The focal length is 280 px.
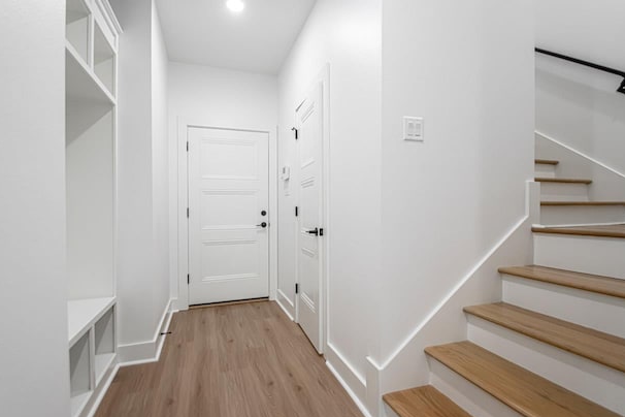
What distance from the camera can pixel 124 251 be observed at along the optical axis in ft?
6.57

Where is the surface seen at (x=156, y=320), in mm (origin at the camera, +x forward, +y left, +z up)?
(2180, 1219, -874)

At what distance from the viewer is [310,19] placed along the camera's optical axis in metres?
2.39

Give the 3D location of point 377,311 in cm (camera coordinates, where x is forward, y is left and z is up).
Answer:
(139, -32, -51)

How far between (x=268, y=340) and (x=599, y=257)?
2.18 m

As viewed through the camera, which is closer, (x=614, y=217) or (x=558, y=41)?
(x=614, y=217)

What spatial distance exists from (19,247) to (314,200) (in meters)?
1.67

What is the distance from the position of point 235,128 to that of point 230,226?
1.14 m

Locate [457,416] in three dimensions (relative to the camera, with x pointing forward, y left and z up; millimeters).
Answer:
(1206, -620, -891)

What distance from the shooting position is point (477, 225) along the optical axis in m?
1.55

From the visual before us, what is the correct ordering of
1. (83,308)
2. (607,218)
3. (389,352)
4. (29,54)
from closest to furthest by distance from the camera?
(29,54) < (389,352) < (83,308) < (607,218)

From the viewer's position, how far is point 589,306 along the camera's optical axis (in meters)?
1.22

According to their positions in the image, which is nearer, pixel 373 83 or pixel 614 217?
pixel 373 83

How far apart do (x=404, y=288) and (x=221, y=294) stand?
246 centimetres

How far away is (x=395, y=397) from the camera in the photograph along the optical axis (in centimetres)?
133

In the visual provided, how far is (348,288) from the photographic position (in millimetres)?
1705

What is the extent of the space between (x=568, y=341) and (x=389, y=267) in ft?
2.35

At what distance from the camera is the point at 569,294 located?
4.22ft

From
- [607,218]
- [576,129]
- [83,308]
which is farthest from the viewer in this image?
[576,129]

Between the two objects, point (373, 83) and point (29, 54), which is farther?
point (373, 83)

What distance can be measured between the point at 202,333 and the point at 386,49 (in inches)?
99.7

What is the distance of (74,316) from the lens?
1507 mm

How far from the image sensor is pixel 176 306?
120 inches
